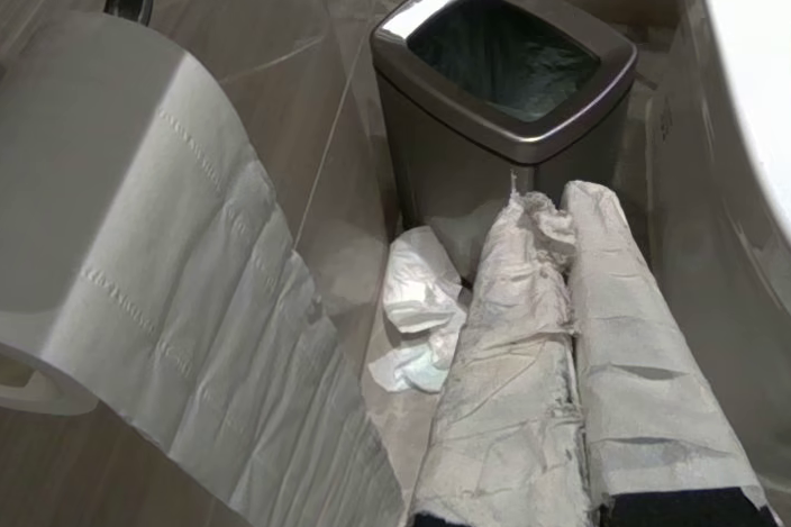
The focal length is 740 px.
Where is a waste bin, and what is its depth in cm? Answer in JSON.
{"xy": [506, 70], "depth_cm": 80.1}
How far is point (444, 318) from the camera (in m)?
0.845
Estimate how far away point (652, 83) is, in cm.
111.4
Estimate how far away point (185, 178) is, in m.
0.226
